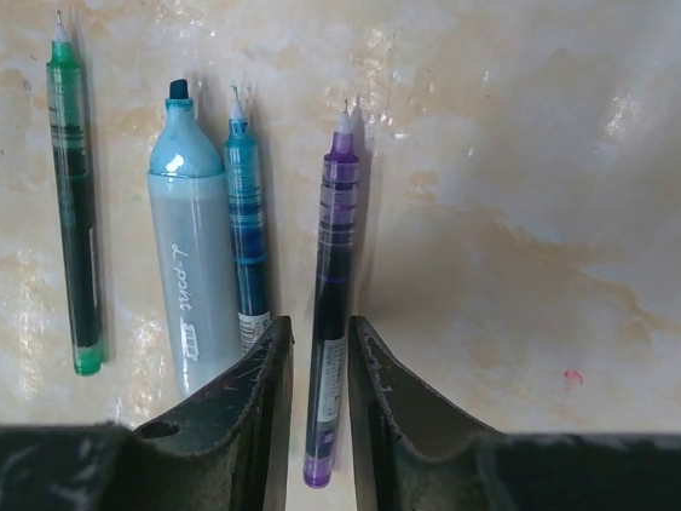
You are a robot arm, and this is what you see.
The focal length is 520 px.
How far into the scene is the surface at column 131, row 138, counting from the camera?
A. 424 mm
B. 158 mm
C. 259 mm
B.
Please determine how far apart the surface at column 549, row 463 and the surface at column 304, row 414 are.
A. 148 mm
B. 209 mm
A.
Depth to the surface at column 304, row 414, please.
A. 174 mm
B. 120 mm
A.
